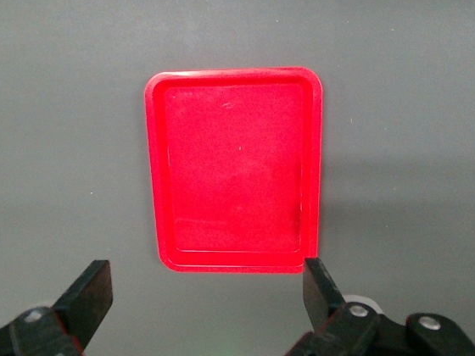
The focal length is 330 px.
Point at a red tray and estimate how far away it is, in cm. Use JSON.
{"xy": [158, 169], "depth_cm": 53.0}
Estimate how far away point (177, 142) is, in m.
0.53
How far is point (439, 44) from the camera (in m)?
0.47
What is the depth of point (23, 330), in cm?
9.9
